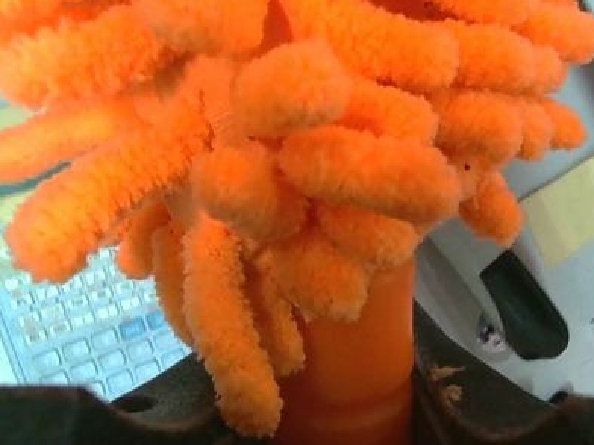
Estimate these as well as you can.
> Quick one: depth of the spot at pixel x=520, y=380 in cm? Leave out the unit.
37.5
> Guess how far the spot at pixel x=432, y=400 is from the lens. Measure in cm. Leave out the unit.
8.3
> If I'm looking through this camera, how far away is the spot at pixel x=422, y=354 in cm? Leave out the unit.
10.2
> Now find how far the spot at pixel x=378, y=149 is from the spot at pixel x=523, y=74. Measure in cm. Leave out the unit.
2.4
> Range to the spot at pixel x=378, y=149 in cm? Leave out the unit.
6.8
